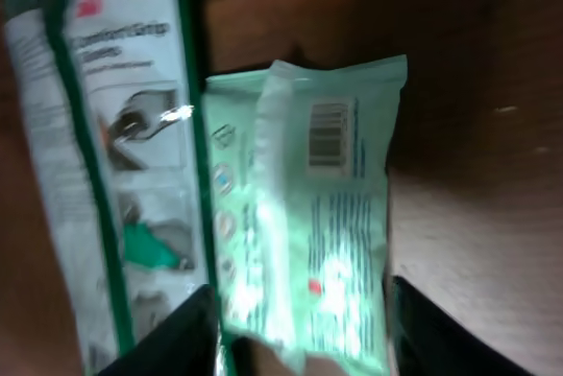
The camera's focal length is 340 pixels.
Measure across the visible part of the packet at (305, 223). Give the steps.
True size ≈ 11.7 cm
Endpoints: (305, 69), (305, 355)
Size in pixels = 355 - 69 = 286 px
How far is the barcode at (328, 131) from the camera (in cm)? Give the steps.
True size ≈ 2.4 cm
Endpoints: (327, 170), (329, 101)
Size in pixels = √((329 - 327)² + (170 - 101)²) = 69 px
Depth = focal length × true size / size in pixels = 340 × 2.4 / 69 = 11.8 cm
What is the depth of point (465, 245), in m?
0.130
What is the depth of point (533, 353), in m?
0.130
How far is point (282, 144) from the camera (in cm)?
12.4
